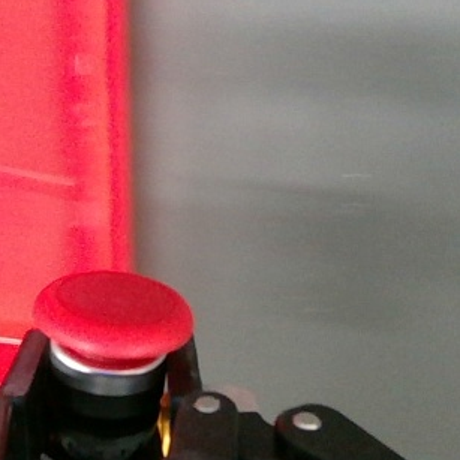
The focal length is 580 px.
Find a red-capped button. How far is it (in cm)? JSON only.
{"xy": [114, 319], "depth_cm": 13.3}
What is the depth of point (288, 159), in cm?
29.3
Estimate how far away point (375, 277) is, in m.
0.315
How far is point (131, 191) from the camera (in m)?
0.313
